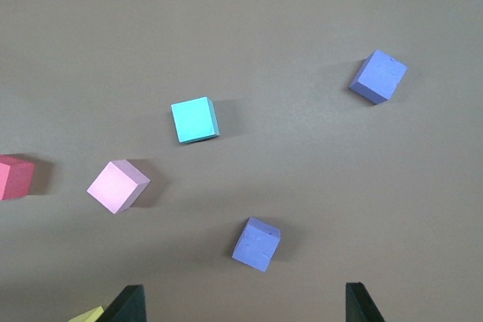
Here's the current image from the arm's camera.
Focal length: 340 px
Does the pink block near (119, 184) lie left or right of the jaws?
left
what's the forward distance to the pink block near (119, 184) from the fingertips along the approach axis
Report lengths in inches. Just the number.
15.1
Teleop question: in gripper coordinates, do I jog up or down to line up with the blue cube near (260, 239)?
down
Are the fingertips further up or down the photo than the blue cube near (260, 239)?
down
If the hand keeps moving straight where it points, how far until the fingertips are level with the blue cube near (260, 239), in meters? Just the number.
0.379
